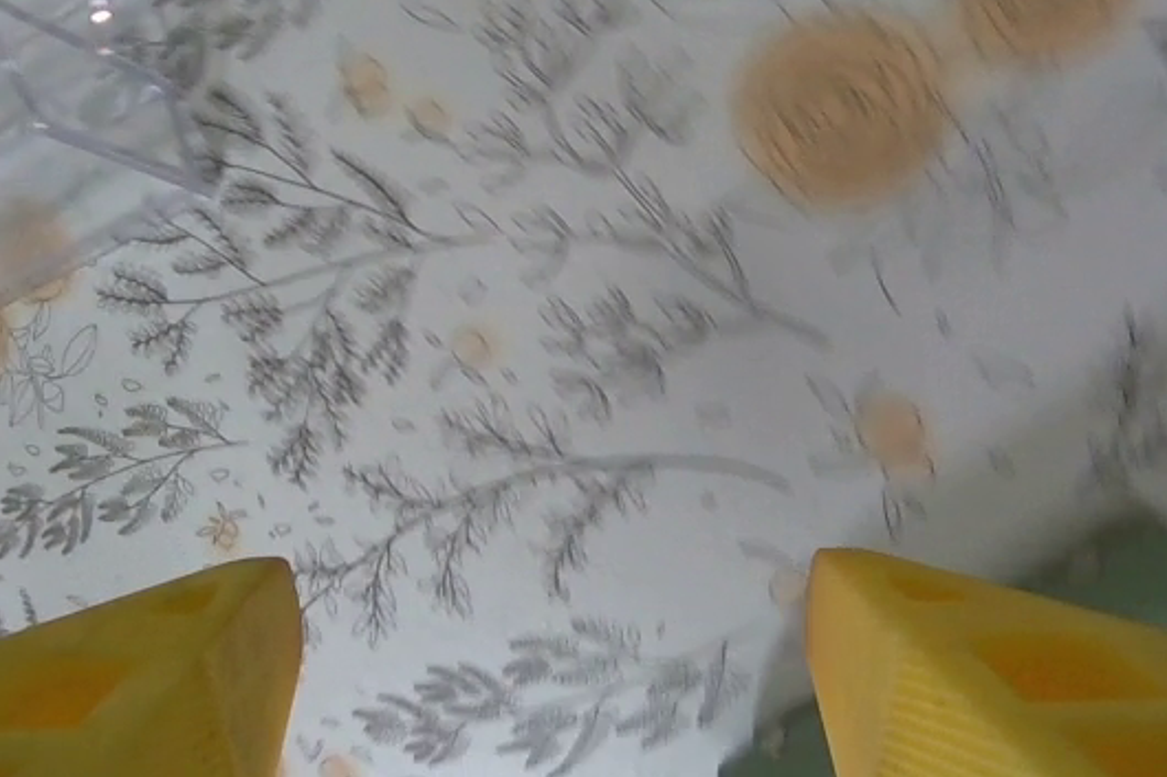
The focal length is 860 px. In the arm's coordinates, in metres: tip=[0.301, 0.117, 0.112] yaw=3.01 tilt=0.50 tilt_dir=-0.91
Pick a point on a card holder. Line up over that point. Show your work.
Card holder: at (20, 106)
Where the gripper would land: (718, 392)
Error right in the image ≈ -0.195 m
Error up in the image ≈ 0.071 m
Image right, in the arm's axes = (cos(yaw), sin(yaw)) = (cos(3.01), sin(3.01)) = (-0.991, 0.131)
Image up, in the arm's axes = (-sin(yaw), cos(yaw)) = (-0.131, -0.991)
Move = error right * image right + error up * image up = -0.195 * (-0.991, 0.131) + 0.071 * (-0.131, -0.991) = (0.184, -0.096) m
Target = tip + move = (0.301, 0.117) + (0.184, -0.096) = (0.485, 0.021) m
Length of the move = sqrt(0.184^2 + (-0.096)^2) = 0.208 m
Lined up before moving (within 0.02 m)? 0.208 >= 0.02, so no
